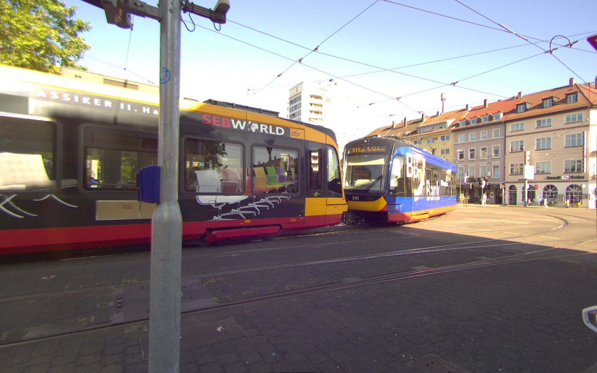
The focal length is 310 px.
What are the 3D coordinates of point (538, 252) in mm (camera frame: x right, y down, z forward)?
(5435, 1412, 7009)

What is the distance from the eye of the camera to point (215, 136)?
725 cm

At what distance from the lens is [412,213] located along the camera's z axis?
1252cm

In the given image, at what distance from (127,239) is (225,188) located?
227 cm

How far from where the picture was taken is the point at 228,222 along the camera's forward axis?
7.35 metres

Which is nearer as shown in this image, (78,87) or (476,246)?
(78,87)

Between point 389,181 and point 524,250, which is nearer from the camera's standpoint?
point 524,250

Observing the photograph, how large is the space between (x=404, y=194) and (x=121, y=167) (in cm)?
960

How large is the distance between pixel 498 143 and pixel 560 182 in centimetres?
1161

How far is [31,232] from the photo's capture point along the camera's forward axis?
5.18 metres

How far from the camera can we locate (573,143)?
152 ft

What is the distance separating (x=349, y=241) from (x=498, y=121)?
2376 inches

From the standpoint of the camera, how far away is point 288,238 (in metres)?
8.40

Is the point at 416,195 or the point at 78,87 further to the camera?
the point at 416,195

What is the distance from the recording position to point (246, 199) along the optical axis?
25.0 feet

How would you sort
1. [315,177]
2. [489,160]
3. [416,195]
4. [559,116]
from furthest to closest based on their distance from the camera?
[489,160], [559,116], [416,195], [315,177]

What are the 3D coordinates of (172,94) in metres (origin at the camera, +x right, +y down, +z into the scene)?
(-0.74, -0.53, 1.78)

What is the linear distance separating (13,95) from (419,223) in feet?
41.5

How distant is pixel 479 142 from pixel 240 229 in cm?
6290

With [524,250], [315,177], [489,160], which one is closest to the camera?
[524,250]

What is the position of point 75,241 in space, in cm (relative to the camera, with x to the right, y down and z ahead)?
(-412, 94, 559)

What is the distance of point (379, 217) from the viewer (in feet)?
40.3

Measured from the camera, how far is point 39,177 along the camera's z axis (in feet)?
17.1
